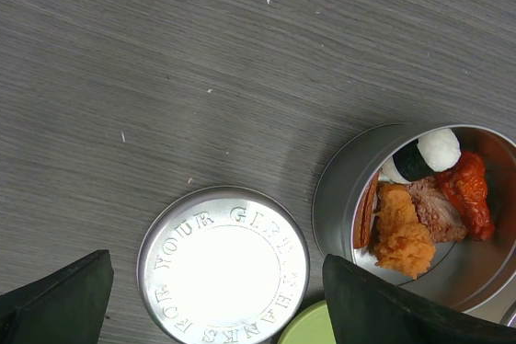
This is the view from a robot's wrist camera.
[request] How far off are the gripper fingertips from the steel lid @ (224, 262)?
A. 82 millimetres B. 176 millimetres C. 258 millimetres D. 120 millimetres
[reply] D
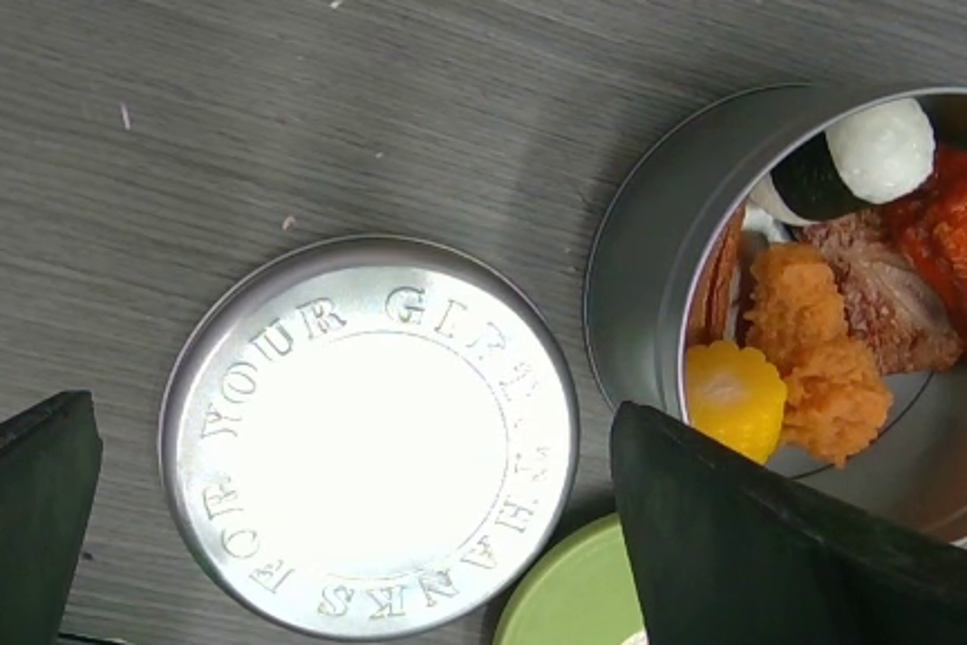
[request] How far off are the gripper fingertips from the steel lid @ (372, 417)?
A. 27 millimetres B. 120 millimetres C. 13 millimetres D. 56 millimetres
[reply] B
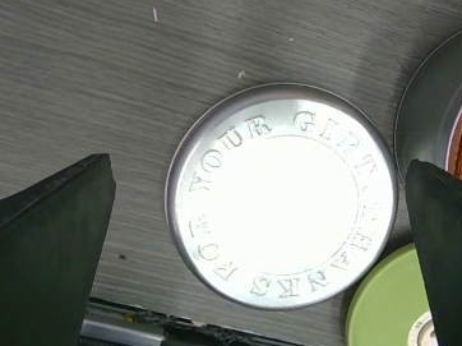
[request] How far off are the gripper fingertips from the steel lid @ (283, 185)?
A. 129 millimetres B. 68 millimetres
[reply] A
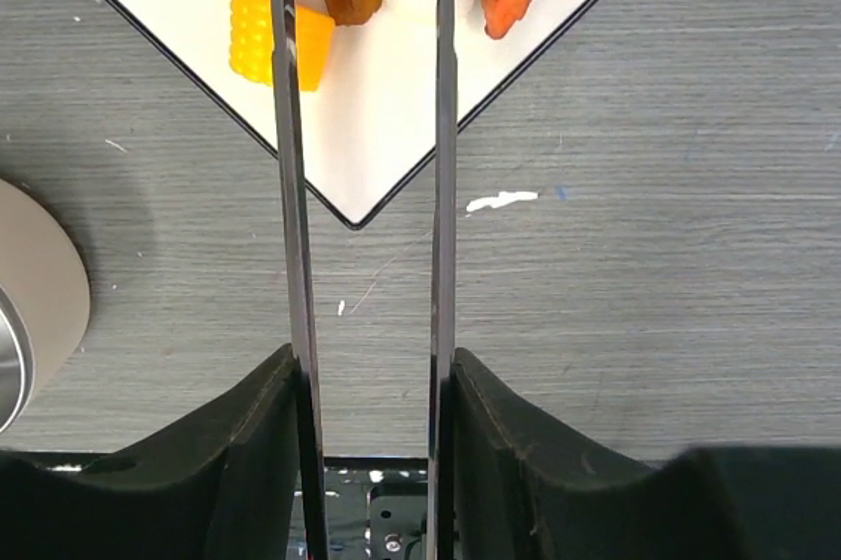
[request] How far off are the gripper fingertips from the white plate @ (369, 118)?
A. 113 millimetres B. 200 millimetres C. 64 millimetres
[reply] A
